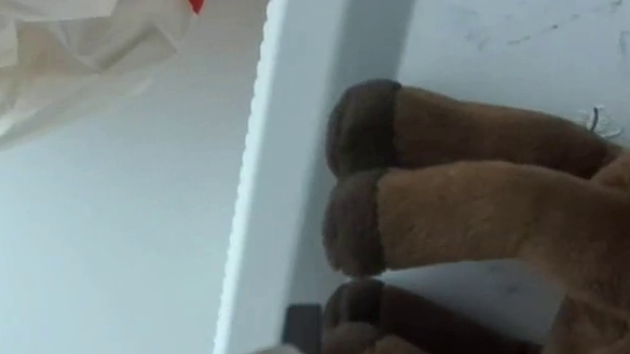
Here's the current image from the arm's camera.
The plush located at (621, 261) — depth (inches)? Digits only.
7.7
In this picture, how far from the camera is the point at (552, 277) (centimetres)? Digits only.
20.3
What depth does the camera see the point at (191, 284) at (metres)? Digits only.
0.487
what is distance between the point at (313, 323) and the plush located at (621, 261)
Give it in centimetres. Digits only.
9.2
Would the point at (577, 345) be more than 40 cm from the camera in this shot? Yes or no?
No
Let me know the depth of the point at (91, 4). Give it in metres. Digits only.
0.263
